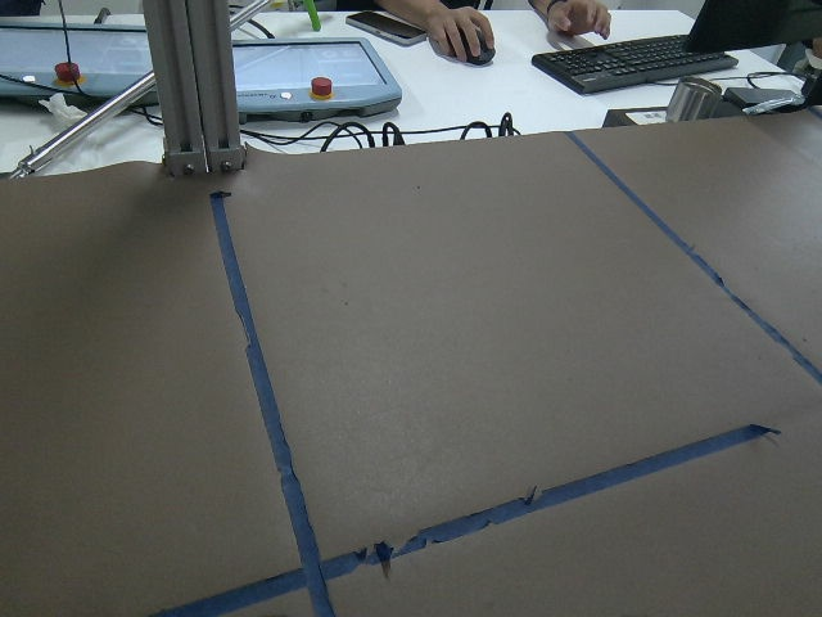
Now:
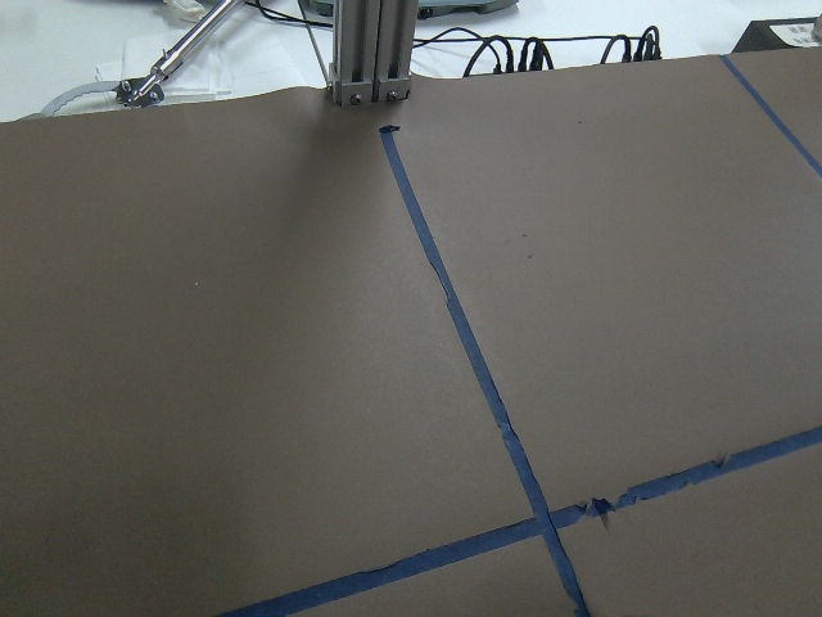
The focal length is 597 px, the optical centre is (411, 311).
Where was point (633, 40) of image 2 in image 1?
[493, 128]
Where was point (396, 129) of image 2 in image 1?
[227, 195]
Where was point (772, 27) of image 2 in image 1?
[628, 114]
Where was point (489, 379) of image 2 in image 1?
[278, 422]
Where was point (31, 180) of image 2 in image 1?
out of view
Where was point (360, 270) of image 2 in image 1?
[158, 321]
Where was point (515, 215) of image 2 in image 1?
[338, 267]
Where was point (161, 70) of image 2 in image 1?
[27, 165]
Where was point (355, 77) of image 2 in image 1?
[184, 147]
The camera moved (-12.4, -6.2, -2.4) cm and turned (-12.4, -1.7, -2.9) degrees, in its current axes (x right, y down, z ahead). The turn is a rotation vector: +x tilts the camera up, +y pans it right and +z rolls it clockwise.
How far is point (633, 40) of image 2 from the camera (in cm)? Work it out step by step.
In image 1: (493, 128)
Lens distortion: small
Corrected for the turn = (493, 128) rotated by (12.4, 1.7, 2.9) degrees = (534, -22)
Shift in x = 534 − 633 = -99 px
Pixels from centre = 534 − 411 = 123 px
Depth = (focal length × move right − pixels from centre × move ahead) / shift = (597 × (-12.4) − 123 × (-2.4)) / (-99) = (-7402.8 − (-295.2)) / (-99) = -7107.6 / (-99) = 71.8 cm
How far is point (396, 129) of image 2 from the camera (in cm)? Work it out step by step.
In image 1: (227, 195)
Lens distortion: small
Corrected for the turn = (227, 195) rotated by (12.4, 1.7, 2.9) degrees = (244, 45)
Shift in x = 244 − 396 = -152 px
Pixels from centre = 244 − 411 = -167 px
Depth = (focal length × move right − pixels from centre × move ahead) / shift = (597 × (-12.4) − (-167) × (-2.4)) / (-152) = (-7402.8 − 400.8) / (-152) = -7803.6 / (-152) = 51.3 cm
